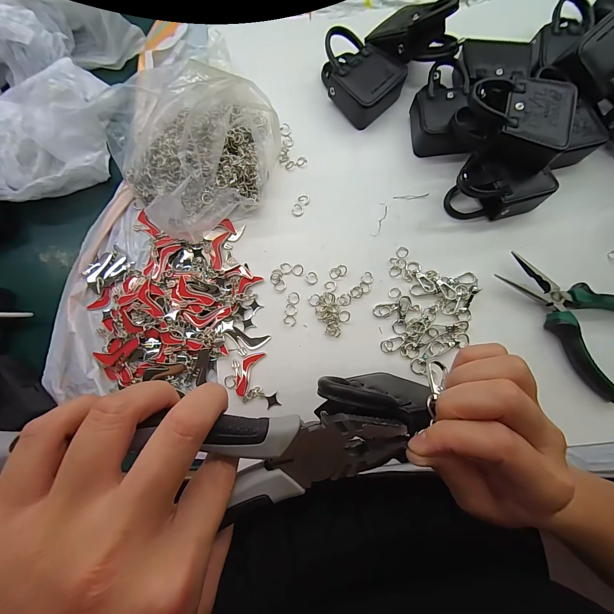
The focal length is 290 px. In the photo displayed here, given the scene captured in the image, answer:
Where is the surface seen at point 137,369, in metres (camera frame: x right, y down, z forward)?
(-0.170, 0.063, 0.290)

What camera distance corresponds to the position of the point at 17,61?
32.0 cm

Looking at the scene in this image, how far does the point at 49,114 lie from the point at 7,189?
9.1 centimetres

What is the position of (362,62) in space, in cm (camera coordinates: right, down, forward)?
(6.3, -27.9, 32.8)

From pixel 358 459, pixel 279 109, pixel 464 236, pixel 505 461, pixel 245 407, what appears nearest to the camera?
pixel 505 461

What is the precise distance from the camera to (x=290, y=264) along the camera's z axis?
31.2cm

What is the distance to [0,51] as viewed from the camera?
0.32m

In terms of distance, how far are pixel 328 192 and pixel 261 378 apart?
22.0cm

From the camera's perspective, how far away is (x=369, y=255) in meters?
0.31

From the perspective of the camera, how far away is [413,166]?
337 mm

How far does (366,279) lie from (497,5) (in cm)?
42.0

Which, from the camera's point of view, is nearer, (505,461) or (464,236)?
(505,461)

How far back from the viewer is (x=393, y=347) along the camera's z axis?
289 mm

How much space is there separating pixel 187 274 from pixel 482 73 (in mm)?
392

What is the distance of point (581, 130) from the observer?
0.30 meters

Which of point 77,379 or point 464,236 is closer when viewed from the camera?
point 77,379

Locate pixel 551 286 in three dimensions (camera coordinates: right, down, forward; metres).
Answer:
(0.245, -0.021, 0.289)

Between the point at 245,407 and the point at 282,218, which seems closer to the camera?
the point at 245,407

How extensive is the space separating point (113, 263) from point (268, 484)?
0.958ft

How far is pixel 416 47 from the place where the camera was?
32.7cm

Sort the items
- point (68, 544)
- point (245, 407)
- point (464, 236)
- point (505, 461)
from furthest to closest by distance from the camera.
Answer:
point (464, 236) > point (245, 407) > point (505, 461) > point (68, 544)

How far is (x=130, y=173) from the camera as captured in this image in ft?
1.02

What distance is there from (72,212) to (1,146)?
8.0 cm
